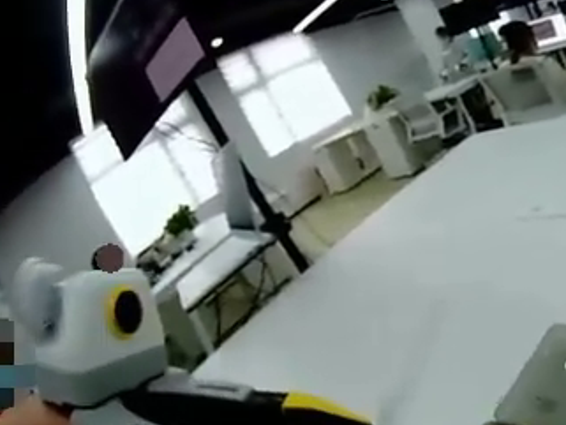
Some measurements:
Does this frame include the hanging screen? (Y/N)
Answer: Y.
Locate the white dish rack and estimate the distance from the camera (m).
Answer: I don't see a white dish rack.
